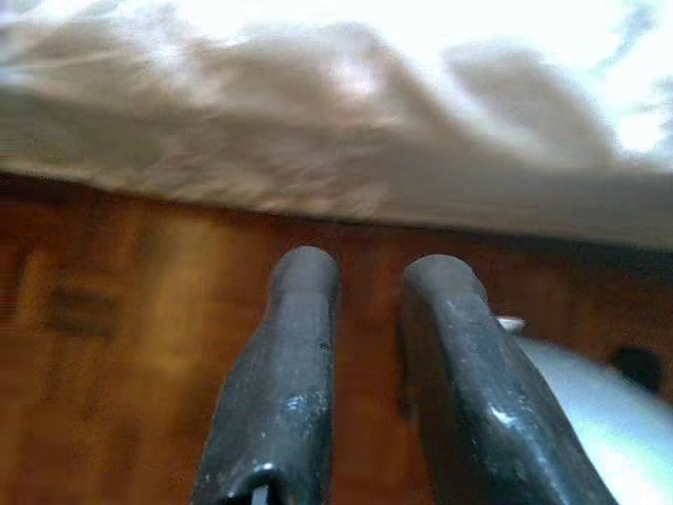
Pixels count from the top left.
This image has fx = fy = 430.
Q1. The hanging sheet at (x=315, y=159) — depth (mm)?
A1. Around 312 millimetres

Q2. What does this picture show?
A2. A gripper points over a brown wooden floor toward a cream-coloured cloth hanging along the far side, with a pale rounded object at the lower right.

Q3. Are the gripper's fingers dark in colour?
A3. Yes, the gripper's fingers are dark.

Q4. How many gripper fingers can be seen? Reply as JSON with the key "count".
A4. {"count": 2}

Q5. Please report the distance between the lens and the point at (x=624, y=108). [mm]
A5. Around 267 millimetres

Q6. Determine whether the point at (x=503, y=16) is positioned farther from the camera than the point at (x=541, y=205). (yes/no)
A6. No

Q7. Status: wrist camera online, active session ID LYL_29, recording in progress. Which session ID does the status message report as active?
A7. The active session ID is LYL_29.

